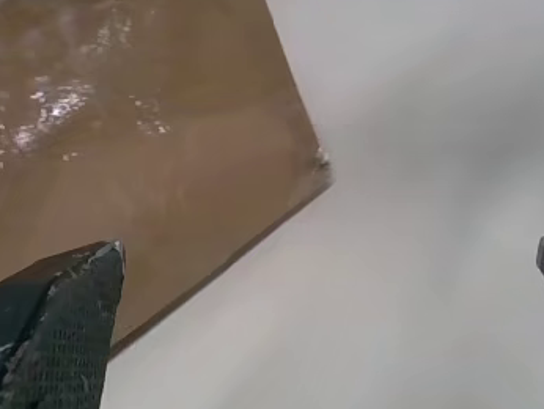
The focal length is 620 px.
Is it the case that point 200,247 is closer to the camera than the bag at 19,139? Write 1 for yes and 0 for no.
0
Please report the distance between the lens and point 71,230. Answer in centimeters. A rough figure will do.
~23 centimeters
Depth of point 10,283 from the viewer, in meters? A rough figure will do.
~0.08 meters
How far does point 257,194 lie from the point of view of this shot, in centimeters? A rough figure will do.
~28 centimeters
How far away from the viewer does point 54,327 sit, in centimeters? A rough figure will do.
~8 centimeters
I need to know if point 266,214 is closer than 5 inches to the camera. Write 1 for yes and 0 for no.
0
